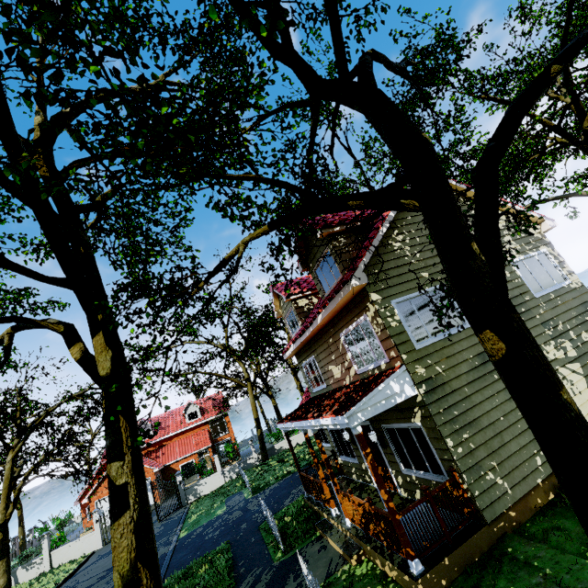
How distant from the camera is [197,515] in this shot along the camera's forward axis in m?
19.5

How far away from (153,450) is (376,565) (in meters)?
38.0

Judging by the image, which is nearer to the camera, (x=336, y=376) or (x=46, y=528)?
(x=336, y=376)

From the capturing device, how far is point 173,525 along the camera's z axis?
19641 mm

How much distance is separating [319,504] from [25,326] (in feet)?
37.7

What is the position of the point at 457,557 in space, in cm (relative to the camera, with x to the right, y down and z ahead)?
(321, 516, 576)

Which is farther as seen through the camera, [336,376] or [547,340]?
[336,376]

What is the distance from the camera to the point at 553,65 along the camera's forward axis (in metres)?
3.15

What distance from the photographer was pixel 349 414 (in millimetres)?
6414

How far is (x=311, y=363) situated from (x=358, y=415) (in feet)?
22.1

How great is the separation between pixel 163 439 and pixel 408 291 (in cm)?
4014

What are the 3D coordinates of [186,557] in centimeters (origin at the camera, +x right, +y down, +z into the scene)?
(-473, 1163, 1299)

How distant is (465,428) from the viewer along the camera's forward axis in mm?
6891

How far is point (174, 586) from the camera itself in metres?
10.5

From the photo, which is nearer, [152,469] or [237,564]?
[237,564]

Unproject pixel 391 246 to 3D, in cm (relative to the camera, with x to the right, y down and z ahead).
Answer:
(290, -140, 872)

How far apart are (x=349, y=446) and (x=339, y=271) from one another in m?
7.44

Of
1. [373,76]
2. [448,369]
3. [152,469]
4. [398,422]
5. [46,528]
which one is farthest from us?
[46,528]

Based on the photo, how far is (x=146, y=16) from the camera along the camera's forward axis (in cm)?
538

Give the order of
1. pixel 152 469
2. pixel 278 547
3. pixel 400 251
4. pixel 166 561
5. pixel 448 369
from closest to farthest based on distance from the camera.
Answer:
1. pixel 448 369
2. pixel 400 251
3. pixel 278 547
4. pixel 166 561
5. pixel 152 469

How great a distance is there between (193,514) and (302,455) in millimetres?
8439

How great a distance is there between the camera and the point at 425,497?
20.4 feet

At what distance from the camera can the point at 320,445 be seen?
29.9 ft
